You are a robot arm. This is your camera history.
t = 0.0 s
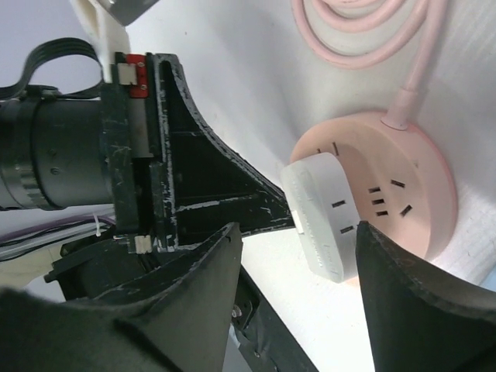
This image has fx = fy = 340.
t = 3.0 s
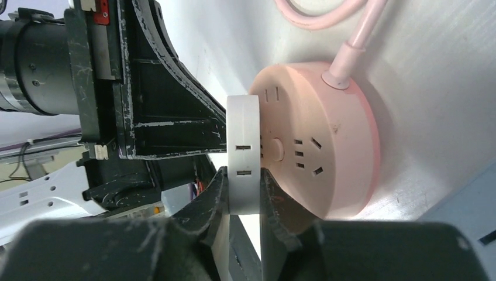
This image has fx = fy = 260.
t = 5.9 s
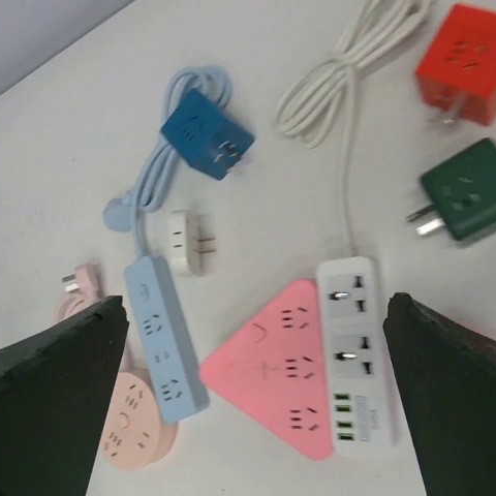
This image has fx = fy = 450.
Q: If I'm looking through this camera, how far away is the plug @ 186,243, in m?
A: ~0.457m
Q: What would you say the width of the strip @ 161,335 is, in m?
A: ~0.049m
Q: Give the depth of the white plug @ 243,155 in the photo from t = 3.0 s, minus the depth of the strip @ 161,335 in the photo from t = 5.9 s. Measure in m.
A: -0.329m
